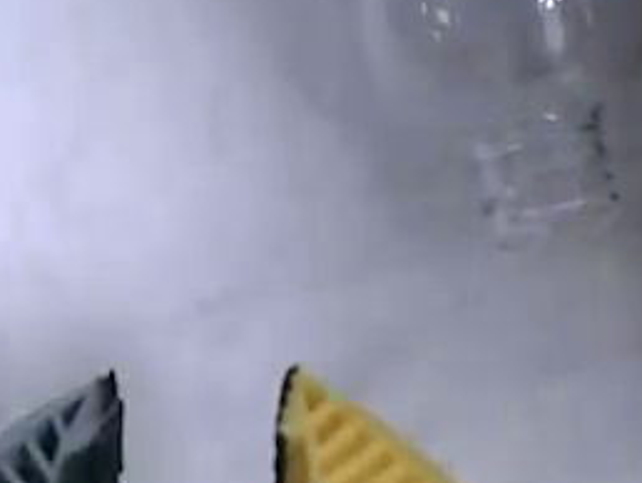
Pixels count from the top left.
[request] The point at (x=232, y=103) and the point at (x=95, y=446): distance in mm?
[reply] Roughly 93 millimeters.
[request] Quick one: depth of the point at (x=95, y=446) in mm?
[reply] Roughly 118 millimeters.
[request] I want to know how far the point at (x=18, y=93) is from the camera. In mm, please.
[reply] Roughly 204 millimeters.
